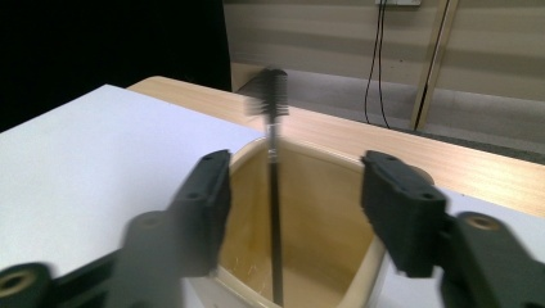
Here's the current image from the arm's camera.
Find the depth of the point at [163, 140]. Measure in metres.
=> It's roughly 0.361 metres from the lens.
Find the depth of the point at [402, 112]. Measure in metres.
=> It's roughly 1.378 metres from the lens.
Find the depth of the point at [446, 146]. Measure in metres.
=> It's roughly 0.324 metres from the lens.
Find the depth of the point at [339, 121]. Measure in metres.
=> It's roughly 0.389 metres from the lens.
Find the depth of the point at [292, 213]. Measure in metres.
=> It's roughly 0.179 metres from the lens.
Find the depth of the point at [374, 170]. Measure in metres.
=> It's roughly 0.089 metres from the lens.
